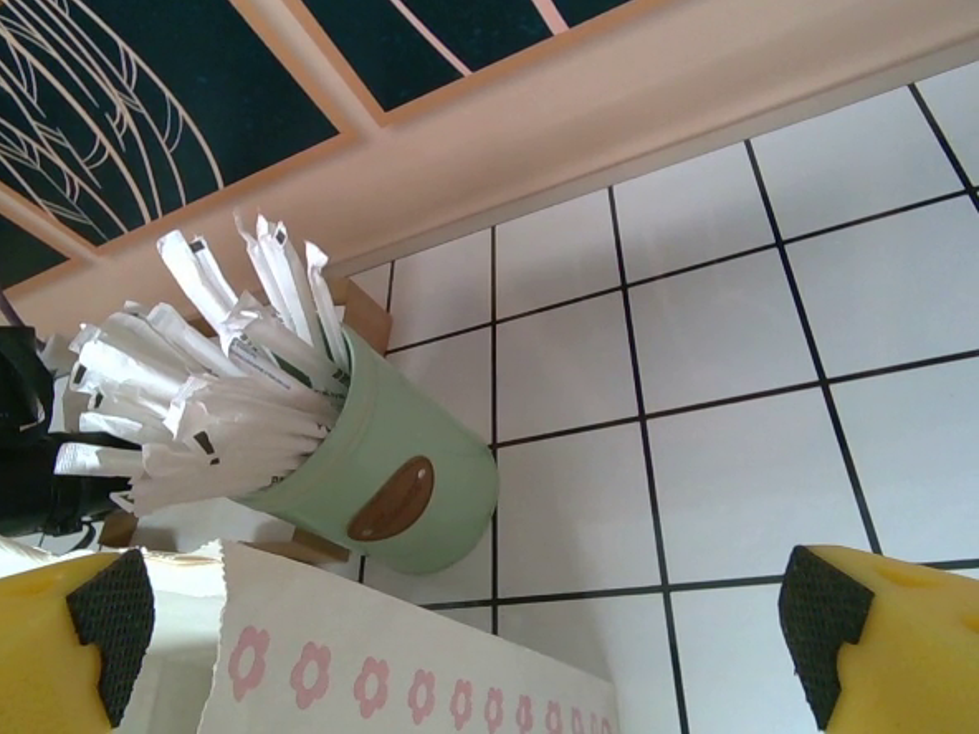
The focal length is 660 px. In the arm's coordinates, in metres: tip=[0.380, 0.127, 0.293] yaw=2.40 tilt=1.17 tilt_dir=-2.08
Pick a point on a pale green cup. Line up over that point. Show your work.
Pale green cup: pixel (392, 470)
Spot straight below the gripper: below the image
Error right in the image ≈ -0.132 m
Error up in the image ≈ 0.123 m
Image right, in the arm's axes = (cos(yaw), sin(yaw)) = (cos(2.40), sin(2.40)) = (-0.737, 0.675)
Image up, in the arm's axes = (-sin(yaw), cos(yaw)) = (-0.675, -0.737)
Move = error right × image right + error up × image up = -0.132 × (-0.737, 0.675) + 0.123 × (-0.675, -0.737) = (0.014, -0.180) m
New position = tip + move = (0.380, 0.127) + (0.014, -0.180) = (0.394, -0.053) m
Length of the move = √(0.014² + (-0.180)²) = 0.181 m
Lined up before the move (within 0.02 m)? 0.181 ≥ 0.02, so no
